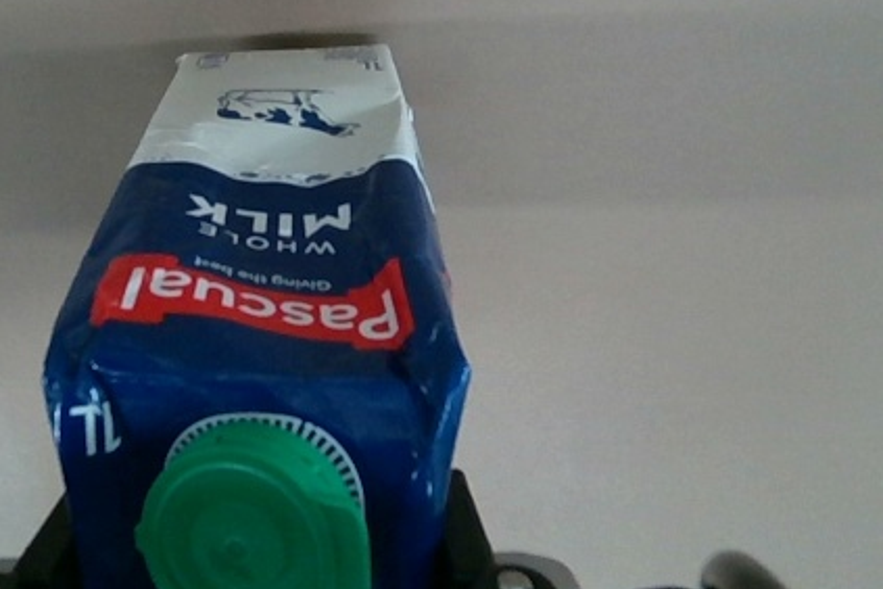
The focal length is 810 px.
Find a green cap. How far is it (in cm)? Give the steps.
Position in the image: (249, 533)
Opposite edges: (146, 559), (359, 508)
Size in the image = sqrt((359 - 146)^2 + (559 - 508)^2) = 219 px
Real size ≈ 3.1 cm
Distance from the camera = focal length * real size / size in the image = 810 * 3.1 / 219 = 11.5 cm
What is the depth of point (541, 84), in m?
0.315
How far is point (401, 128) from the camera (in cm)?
21.0
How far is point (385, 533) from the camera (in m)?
0.118
